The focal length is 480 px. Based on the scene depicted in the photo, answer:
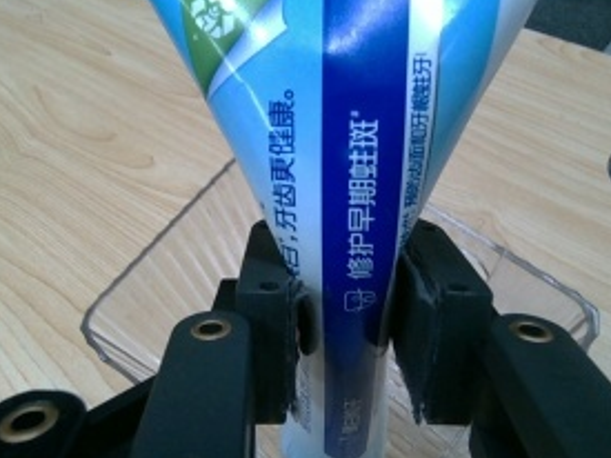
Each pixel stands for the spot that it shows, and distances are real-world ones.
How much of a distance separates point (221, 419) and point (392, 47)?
0.051 m

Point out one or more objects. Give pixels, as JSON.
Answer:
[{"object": "clear plastic box", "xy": [123, 305]}]

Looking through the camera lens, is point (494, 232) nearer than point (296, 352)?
No

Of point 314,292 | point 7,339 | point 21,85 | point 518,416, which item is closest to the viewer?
point 518,416

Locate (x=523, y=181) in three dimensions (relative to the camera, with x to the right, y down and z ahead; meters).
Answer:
(0.123, -0.027, 0.273)

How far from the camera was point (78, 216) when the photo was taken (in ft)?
0.967

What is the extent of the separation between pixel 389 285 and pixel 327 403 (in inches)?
1.08

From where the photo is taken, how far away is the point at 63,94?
0.360 metres

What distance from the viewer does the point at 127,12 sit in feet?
1.337

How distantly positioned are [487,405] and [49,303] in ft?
0.838

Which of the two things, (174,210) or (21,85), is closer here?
(174,210)

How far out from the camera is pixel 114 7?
1.358 feet

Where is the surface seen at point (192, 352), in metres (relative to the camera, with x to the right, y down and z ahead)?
(-0.016, 0.017, 0.067)

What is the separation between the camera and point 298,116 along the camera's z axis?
6.8 cm

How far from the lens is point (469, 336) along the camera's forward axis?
2.98 inches

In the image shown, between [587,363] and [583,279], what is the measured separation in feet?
0.656

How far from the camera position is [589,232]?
252 millimetres

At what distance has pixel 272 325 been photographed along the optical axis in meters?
0.077
